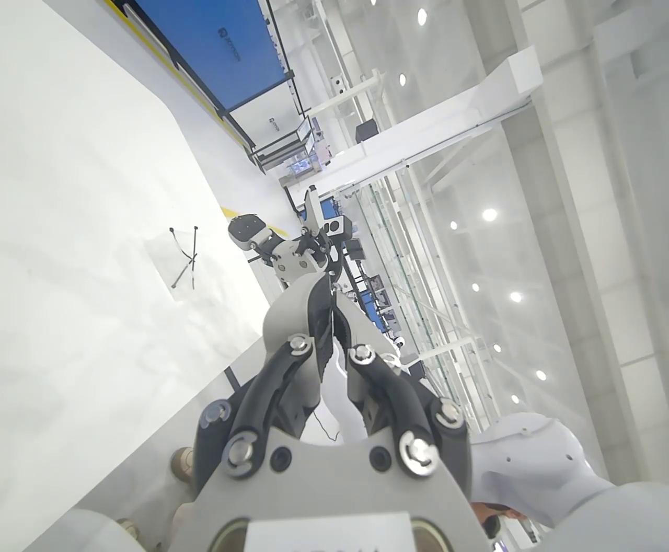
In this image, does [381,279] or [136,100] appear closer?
[136,100]

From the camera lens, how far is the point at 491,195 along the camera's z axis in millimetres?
2957

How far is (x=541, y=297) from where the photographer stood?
9.368 ft

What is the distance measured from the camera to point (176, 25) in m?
1.72

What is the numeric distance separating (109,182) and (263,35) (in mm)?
2756

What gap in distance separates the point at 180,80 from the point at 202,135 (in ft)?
1.64

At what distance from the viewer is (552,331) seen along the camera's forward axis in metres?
2.88

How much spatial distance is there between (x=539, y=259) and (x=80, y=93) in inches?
143.39

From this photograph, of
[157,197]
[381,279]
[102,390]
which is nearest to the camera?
[102,390]

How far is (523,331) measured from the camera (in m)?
3.27

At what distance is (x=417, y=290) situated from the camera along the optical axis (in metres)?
4.55

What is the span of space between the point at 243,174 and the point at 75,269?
289.0cm

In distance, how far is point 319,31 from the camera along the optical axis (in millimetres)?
3904

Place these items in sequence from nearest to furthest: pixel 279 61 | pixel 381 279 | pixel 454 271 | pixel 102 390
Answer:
pixel 102 390 → pixel 279 61 → pixel 454 271 → pixel 381 279

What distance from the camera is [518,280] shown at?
3.06m

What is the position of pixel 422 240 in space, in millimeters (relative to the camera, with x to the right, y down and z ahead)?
(1647, -946, 4233)

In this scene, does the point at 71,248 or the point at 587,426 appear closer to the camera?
the point at 71,248

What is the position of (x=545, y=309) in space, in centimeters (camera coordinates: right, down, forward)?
(262.0, 20.7, 285.9)

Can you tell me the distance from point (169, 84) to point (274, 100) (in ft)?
4.37

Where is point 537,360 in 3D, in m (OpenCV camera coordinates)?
(2.843, 0.942, 3.218)

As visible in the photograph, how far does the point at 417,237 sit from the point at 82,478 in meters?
4.62

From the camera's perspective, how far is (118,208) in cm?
30.6

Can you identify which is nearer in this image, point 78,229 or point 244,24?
point 78,229
